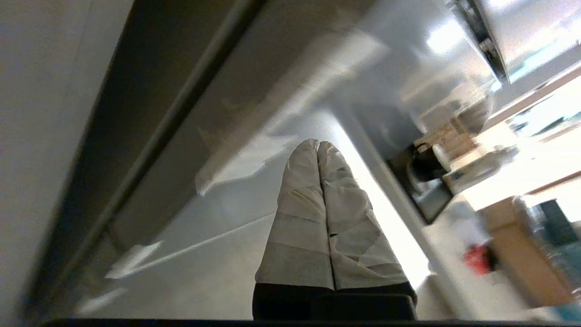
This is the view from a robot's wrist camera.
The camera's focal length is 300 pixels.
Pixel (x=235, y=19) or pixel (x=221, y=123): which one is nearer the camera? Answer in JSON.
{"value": "pixel (x=235, y=19)"}

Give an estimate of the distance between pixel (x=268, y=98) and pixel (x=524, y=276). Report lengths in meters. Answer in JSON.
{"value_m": 1.059}

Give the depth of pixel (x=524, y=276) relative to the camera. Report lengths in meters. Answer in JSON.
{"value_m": 0.855}

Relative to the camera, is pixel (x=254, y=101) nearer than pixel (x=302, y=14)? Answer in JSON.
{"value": false}

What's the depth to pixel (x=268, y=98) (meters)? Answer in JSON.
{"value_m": 0.137}

